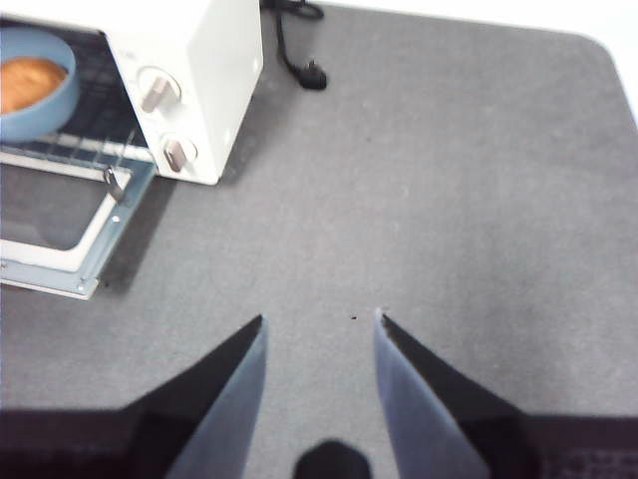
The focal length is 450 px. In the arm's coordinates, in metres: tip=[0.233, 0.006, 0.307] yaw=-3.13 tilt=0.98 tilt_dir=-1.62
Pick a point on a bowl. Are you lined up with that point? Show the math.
Bowl: at (60, 100)
Going straight down, the gripper lands at: (288, 470)
Gap right in the picture ~ -0.223 m
Gap up in the picture ~ 0.272 m
Picture right, in the arm's axes = (cos(yaw), sin(yaw)) = (cos(-3.13), sin(-3.13)) = (-1.000, -0.012)
Picture up, in the arm's axes = (-sin(yaw), cos(yaw)) = (0.012, -1.000)
Move = gap right * picture right + gap up * picture up = -0.223 * (-1.000, -0.012) + 0.272 * (0.012, -1.000) = (0.226, -0.269) m
Goal = tip + move = (0.233, 0.006) + (0.226, -0.269) = (0.459, -0.263) m
Length of the move = sqrt(0.226**2 + (-0.269)**2) = 0.351 m
Lined up (within 0.02 m)? 0.351 >= 0.02, so no
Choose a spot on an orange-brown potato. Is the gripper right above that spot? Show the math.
Orange-brown potato: at (30, 82)
Going straight down, the gripper lands at: (288, 470)
Gap right in the picture ~ -0.252 m
Gap up in the picture ~ 0.285 m
Picture right, in the arm's axes = (cos(yaw), sin(yaw)) = (cos(-3.13), sin(-3.13)) = (-1.000, -0.012)
Picture up, in the arm's axes = (-sin(yaw), cos(yaw)) = (0.012, -1.000)
Move = gap right * picture right + gap up * picture up = -0.252 * (-1.000, -0.012) + 0.285 * (0.012, -1.000) = (0.255, -0.282) m
Goal = tip + move = (0.233, 0.006) + (0.255, -0.282) = (0.488, -0.276) m
Length of the move = sqrt(0.255**2 + (-0.282)**2) = 0.380 m
Lined up (within 0.02 m)? 0.380 >= 0.02, so no
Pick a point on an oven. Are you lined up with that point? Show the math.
Oven: at (214, 70)
Going straight down, the gripper lands at: (288, 470)
Gap right in the picture ~ -0.090 m
Gap up in the picture ~ 0.303 m
Picture right, in the arm's axes = (cos(yaw), sin(yaw)) = (cos(-3.13), sin(-3.13)) = (-1.000, -0.012)
Picture up, in the arm's axes = (-sin(yaw), cos(yaw)) = (0.012, -1.000)
Move = gap right * picture right + gap up * picture up = -0.090 * (-1.000, -0.012) + 0.303 * (0.012, -1.000) = (0.094, -0.302) m
Goal = tip + move = (0.233, 0.006) + (0.094, -0.302) = (0.327, -0.296) m
Length of the move = sqrt(0.094**2 + (-0.302)**2) = 0.316 m
Lined up (within 0.02 m)? 0.316 >= 0.02, so no
